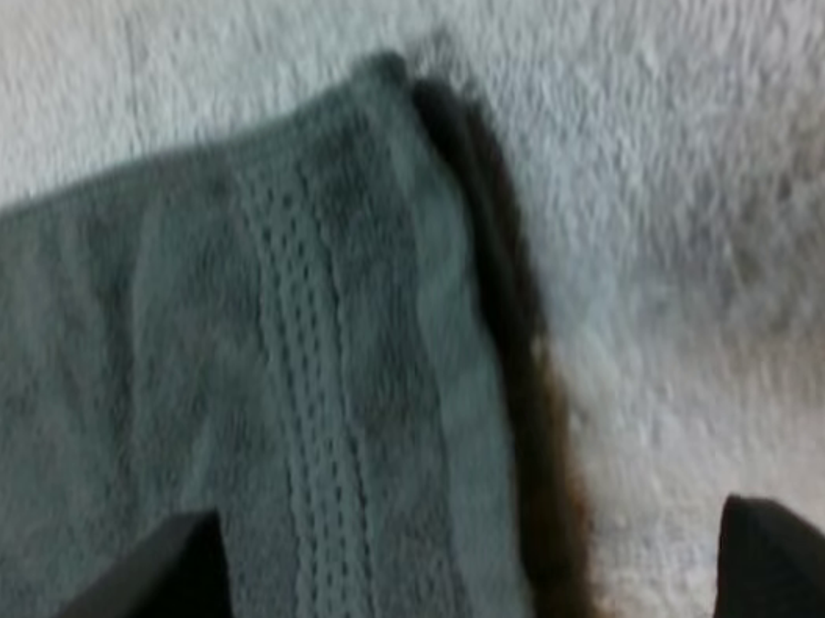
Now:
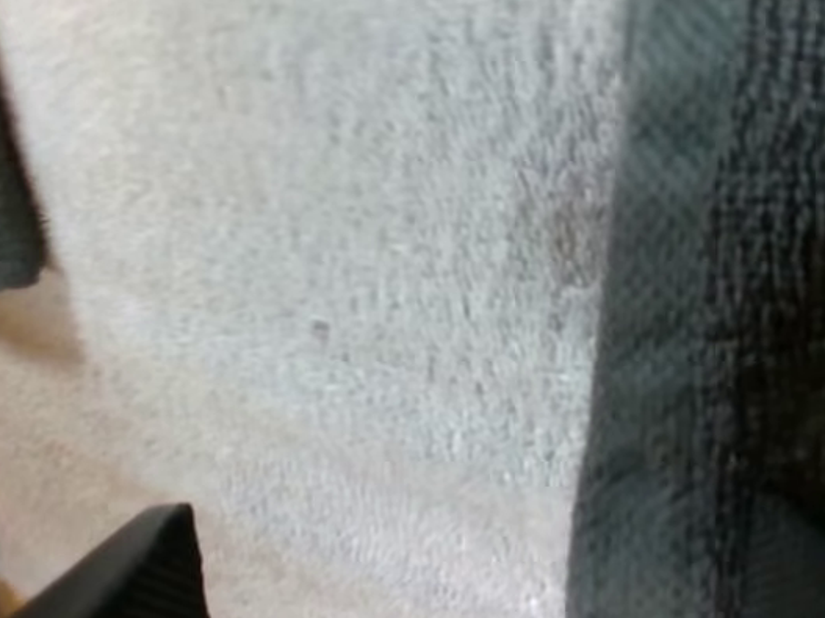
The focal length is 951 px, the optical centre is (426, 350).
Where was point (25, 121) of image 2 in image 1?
out of view
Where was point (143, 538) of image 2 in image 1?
on the gripper
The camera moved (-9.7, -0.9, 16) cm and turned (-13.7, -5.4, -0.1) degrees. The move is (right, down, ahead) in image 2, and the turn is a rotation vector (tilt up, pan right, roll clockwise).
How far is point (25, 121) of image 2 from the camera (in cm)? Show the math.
Same point in image 1: out of view, so can't triangulate
Depth by eye ≈ 29.1 cm
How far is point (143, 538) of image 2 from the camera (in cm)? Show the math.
Same point in image 1: it moves with the camera, so can't triangulate
Depth by eye ≈ 9.6 cm
